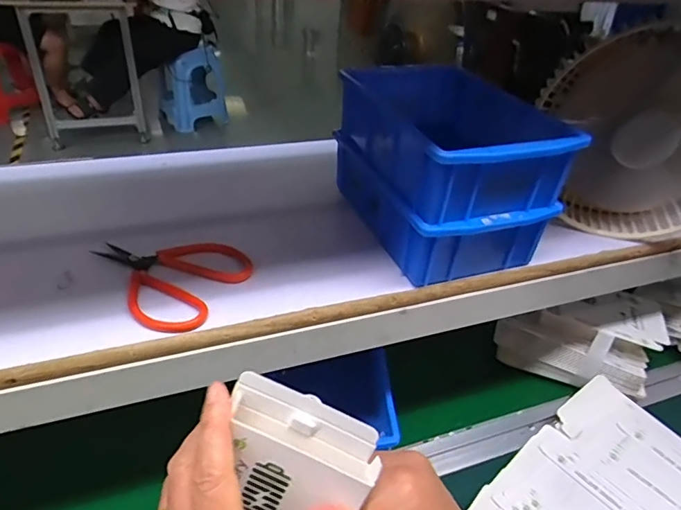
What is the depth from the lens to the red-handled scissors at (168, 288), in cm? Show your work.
Edges: (93, 254), (245, 254)
Actual size across the line of sight ≈ 12.1 cm
Size in pixels = 245 - 93 = 152 px
Focal length ≈ 500 px
Distance from the camera = focal length · actual size / size in pixels = 500 · 12.1 / 152 = 39.8 cm
